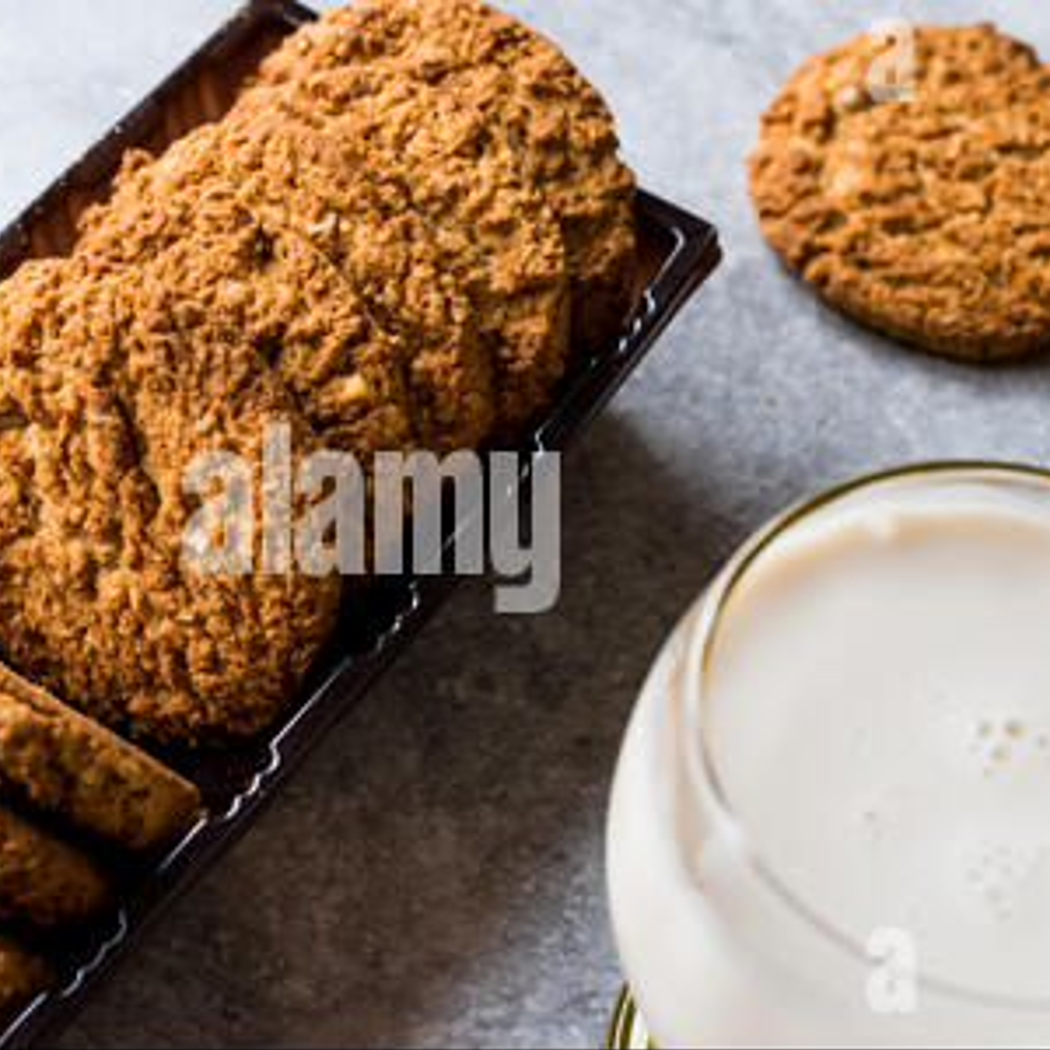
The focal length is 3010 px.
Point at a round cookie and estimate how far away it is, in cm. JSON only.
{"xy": [117, 498], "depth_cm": 40.2}
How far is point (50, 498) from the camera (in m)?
0.406
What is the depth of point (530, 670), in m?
0.451
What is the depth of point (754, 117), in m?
0.499
